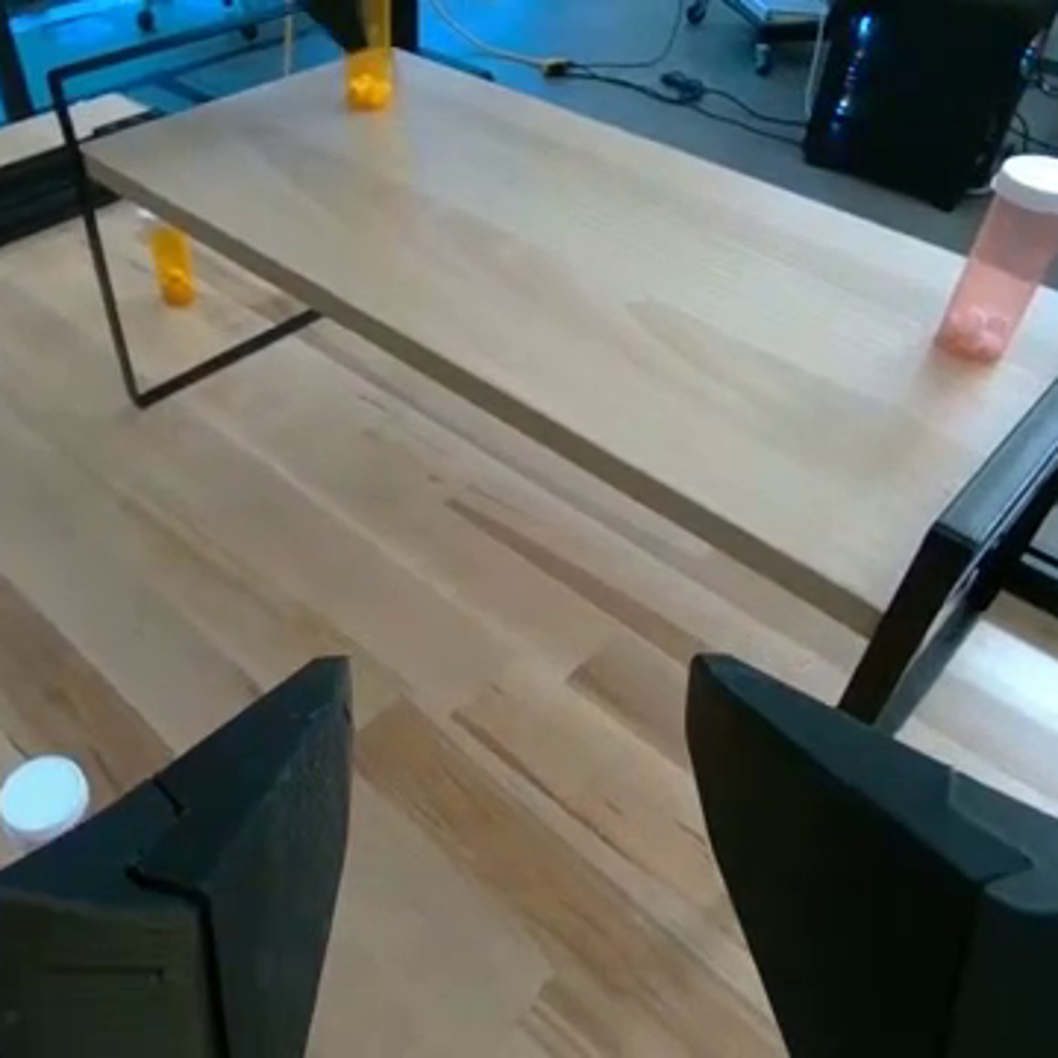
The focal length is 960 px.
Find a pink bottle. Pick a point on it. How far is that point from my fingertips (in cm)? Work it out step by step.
Where the fingertips would meet: at (538, 690), depth ≈ 10.9 cm
Pink bottle: at (1044, 186), depth ≈ 28.4 cm
Forward = object depth - fingertip depth = 28.4 - 10.9 = 17.5 cm
Right of the fingertips ≈ 17.0 cm
Down from the fingertips ≈ -12.1 cm
Distance = √(forward² + right² + down²) = √(17.5² + 17.0² + (-12.1)²) = 27.2 cm
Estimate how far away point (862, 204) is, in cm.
257.8
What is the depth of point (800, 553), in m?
0.26
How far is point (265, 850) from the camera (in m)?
0.07
